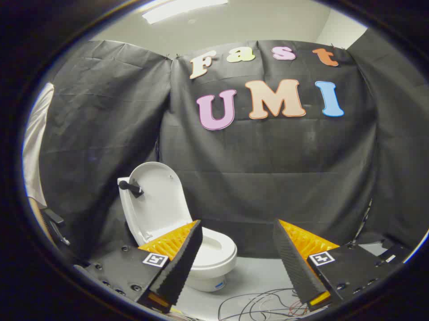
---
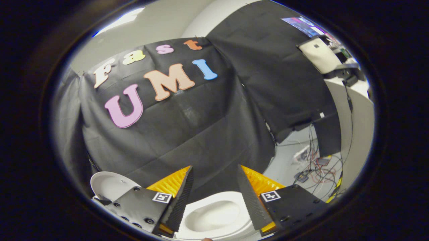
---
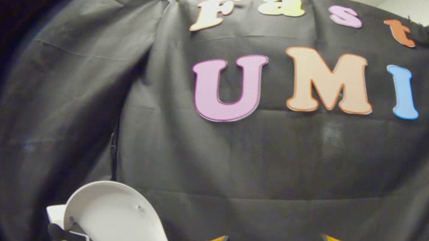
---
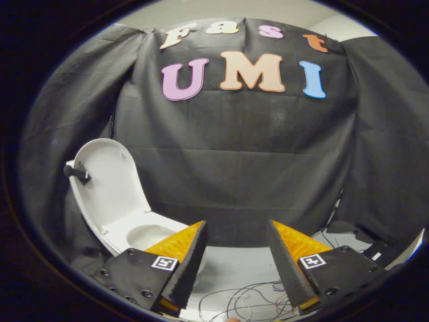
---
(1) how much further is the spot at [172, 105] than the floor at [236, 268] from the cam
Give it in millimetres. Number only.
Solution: 226
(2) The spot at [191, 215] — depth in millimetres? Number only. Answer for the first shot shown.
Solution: 1026
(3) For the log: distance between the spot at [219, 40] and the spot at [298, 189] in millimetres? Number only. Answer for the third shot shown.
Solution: 754
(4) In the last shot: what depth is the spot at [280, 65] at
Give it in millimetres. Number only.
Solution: 582
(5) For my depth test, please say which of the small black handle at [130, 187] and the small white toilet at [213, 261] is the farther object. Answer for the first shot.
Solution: small black handle
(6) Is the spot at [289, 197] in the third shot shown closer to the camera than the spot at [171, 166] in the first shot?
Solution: yes
